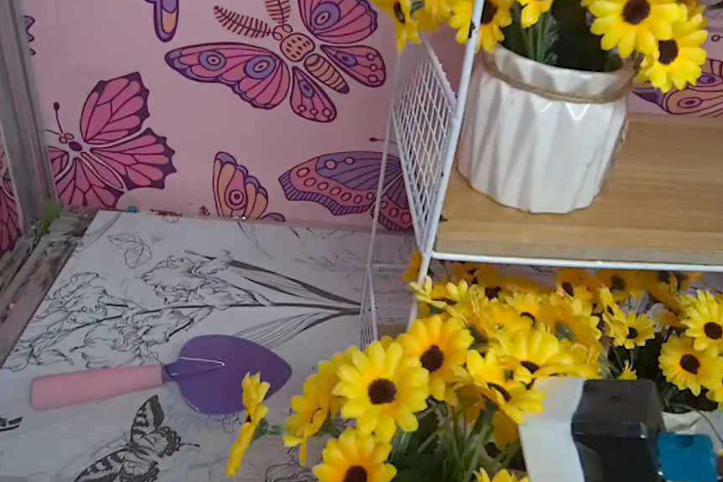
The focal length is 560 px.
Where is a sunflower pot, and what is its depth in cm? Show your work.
Pixel: (544, 119)
Edge pixels: (528, 211), (554, 66)
Size in the image = √((554 - 528)² + (211 - 66)²) = 147 px
Physical size ≈ 7.8 cm
Depth = focal length · physical size / size in the image = 560 · 7.8 / 147 = 29.7 cm
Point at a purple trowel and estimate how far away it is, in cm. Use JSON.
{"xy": [210, 367], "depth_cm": 49.1}
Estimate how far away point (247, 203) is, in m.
0.741
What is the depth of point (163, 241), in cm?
66.1
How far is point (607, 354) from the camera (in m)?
0.440
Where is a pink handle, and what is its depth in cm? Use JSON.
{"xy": [71, 388], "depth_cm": 46.5}
